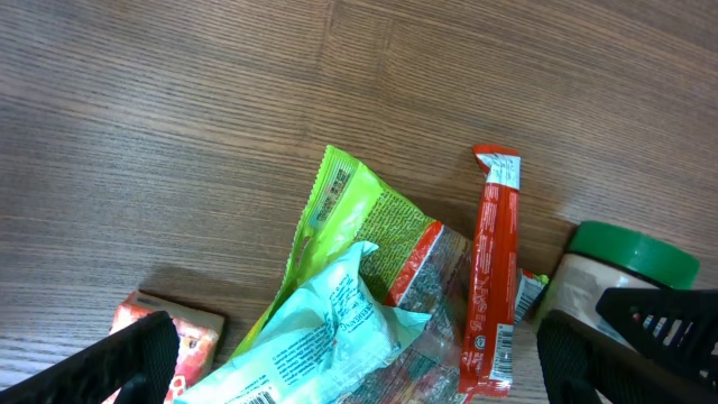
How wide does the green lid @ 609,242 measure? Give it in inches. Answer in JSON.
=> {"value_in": 0.9}
